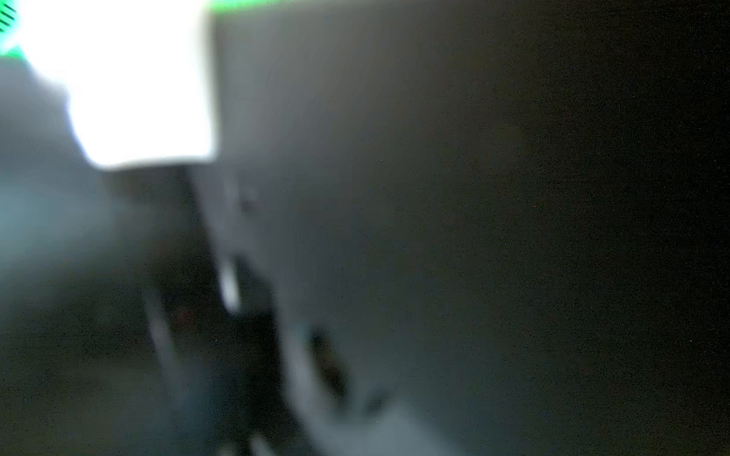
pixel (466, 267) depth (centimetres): 2.9
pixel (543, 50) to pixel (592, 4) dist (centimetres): 0.6
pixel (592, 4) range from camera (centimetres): 2.4
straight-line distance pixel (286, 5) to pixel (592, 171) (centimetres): 3.5
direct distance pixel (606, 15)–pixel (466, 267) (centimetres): 2.2
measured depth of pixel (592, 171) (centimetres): 2.8
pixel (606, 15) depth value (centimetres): 2.3
